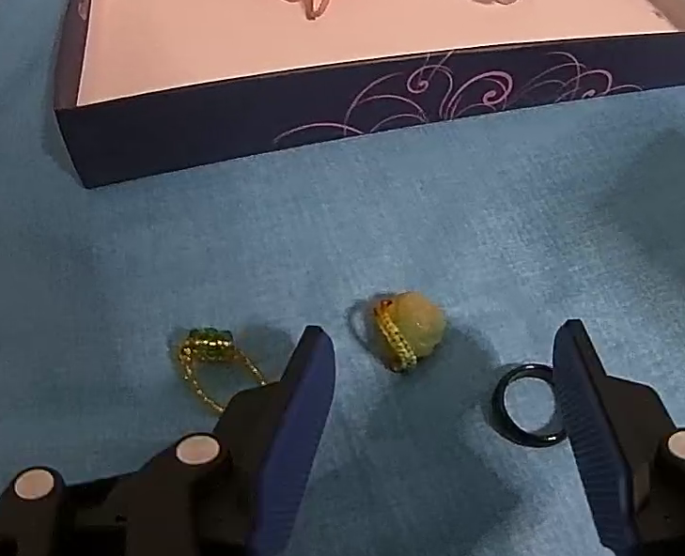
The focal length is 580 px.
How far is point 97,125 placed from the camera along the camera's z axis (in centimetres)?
15.4

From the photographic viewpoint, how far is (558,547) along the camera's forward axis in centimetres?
11.6

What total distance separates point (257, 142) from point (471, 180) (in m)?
0.069

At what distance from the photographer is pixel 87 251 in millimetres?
159

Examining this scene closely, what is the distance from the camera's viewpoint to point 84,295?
151 mm

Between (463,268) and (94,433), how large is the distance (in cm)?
10.9

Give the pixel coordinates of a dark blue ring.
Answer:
(528, 408)

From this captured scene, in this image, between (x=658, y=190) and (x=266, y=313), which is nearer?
(x=266, y=313)

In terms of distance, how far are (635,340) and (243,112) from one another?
5.20 inches

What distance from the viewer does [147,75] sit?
0.203 metres

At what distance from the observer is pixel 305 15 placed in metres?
0.228

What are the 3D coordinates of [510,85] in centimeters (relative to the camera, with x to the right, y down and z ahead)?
(5.8, -6.7, 18.9)

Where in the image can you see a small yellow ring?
(406, 328)

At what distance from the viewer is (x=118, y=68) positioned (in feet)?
0.673

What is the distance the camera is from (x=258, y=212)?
170 millimetres

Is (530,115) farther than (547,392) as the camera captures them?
Yes

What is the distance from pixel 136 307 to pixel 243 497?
0.086 meters

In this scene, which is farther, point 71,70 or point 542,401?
point 71,70

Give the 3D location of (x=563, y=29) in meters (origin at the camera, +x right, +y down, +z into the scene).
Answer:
(0.100, -0.114, 0.234)
